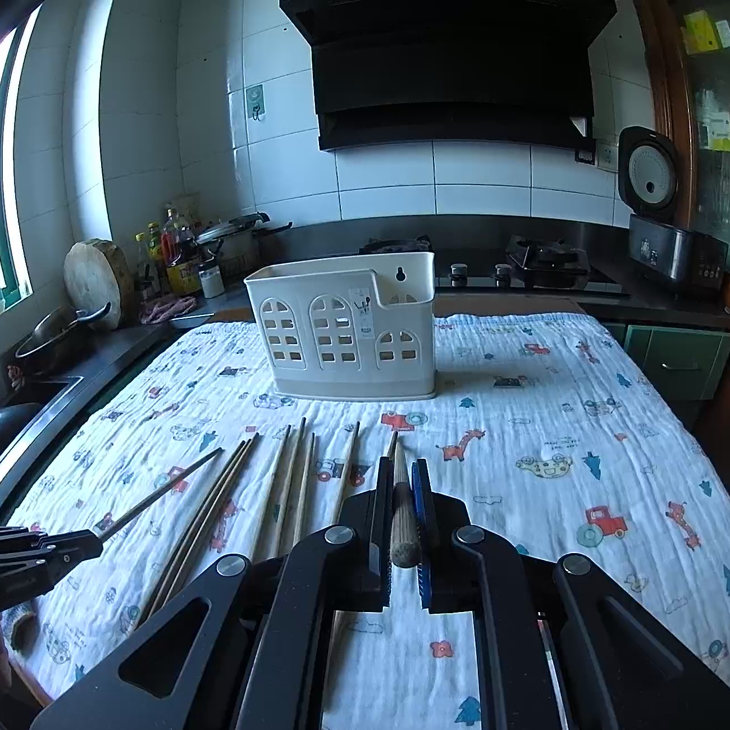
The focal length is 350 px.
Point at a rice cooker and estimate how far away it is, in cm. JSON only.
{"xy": [652, 174], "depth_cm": 73.3}
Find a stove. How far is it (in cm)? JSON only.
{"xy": [545, 264], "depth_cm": 83.9}
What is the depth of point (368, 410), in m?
0.364
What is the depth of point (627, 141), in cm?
68.3
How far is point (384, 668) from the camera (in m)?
0.148
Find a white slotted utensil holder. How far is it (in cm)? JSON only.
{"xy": [346, 332], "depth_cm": 33.9}
